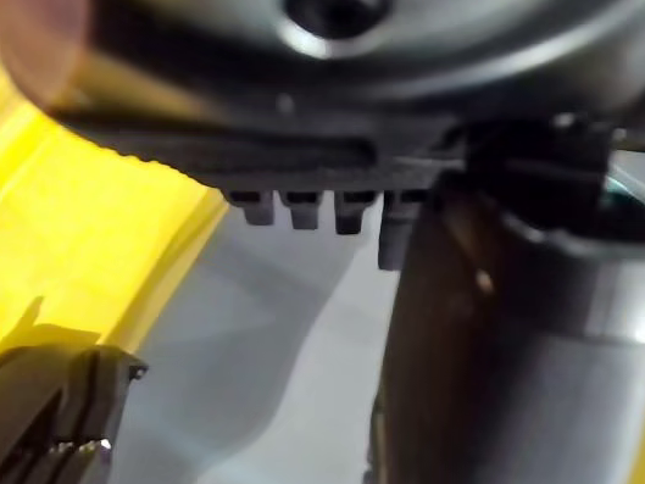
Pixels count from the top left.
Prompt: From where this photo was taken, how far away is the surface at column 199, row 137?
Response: roughly 62mm

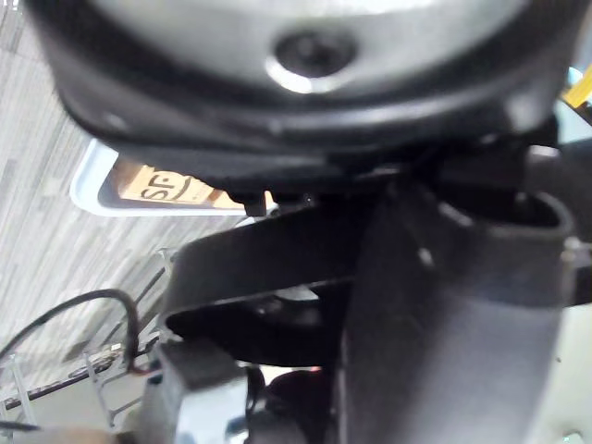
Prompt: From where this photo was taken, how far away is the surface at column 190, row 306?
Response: roughly 88mm

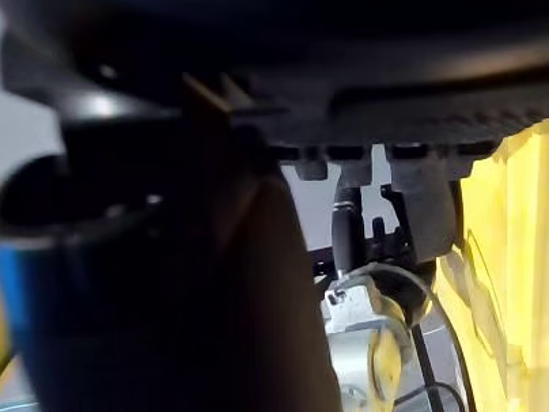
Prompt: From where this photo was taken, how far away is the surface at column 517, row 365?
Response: roughly 221mm

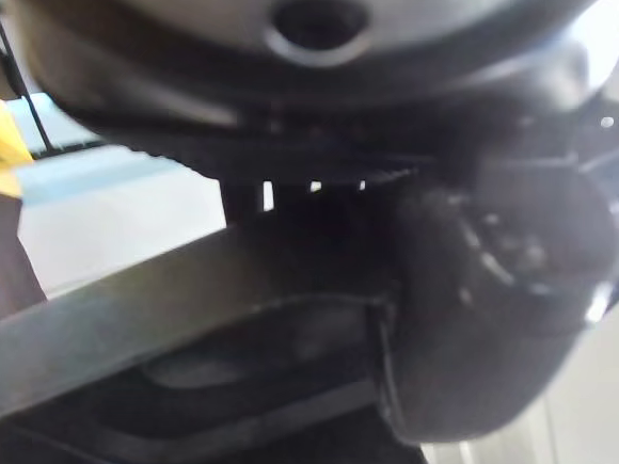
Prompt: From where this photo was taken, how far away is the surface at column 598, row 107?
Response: roughly 51mm

